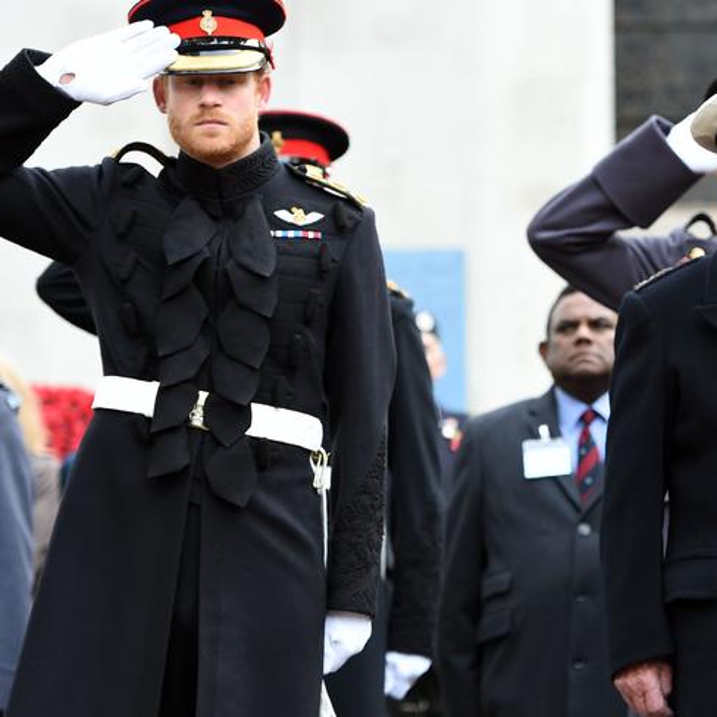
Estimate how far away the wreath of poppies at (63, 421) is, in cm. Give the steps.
Endpoints: (61, 384), (61, 459)
Actual size ≈ 33.5 cm
Size in the image = 459 − 384 = 75 px
Focal length ≈ 5080 px
Depth = focal length × actual size / size in the image = 5080 × 33.5 / 75 = 2269.1 cm
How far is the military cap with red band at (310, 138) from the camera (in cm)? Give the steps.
Endpoints: (259, 125), (349, 147)
Actual size ≈ 30.6 cm
Size in the image = √((349 − 259)² + (147 − 125)²) = 93 px
Depth = focal length × actual size / size in the image = 5080 × 30.6 / 93 = 1671.5 cm
